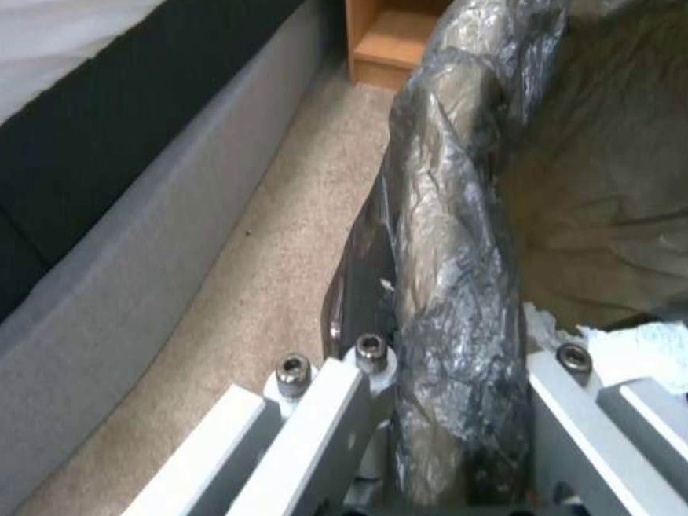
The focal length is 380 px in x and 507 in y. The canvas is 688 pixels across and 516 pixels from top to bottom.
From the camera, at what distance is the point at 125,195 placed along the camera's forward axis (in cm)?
51.0

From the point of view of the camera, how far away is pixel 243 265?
2.299ft

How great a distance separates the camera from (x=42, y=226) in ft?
1.366

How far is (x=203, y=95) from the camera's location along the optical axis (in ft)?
1.902

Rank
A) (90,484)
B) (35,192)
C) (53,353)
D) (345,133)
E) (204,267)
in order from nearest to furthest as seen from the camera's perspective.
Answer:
(35,192) < (53,353) < (90,484) < (204,267) < (345,133)

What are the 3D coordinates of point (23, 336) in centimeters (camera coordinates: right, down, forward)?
(-35.3, 6.5, 42.6)

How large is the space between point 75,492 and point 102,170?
1.088 feet

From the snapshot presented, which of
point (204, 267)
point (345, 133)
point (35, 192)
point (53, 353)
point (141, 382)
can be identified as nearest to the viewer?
point (35, 192)

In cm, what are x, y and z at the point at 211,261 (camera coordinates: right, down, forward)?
(-23.9, 0.5, 69.6)

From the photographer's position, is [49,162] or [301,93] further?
[301,93]

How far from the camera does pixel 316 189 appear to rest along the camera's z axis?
786mm

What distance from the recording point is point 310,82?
3.234 feet

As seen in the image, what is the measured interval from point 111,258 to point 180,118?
0.172 metres

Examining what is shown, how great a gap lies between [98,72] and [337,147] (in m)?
0.498

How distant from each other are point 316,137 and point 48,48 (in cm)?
55.4

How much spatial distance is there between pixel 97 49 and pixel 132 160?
110 millimetres

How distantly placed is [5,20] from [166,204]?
253mm

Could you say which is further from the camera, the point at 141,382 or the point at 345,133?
the point at 345,133

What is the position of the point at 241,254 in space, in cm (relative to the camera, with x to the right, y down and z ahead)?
(-19.0, -0.4, 71.4)

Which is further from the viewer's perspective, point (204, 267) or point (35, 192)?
point (204, 267)

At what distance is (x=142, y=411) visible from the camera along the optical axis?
1.891 feet

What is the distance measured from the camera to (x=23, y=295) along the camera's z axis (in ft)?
1.381

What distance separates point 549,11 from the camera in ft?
0.417
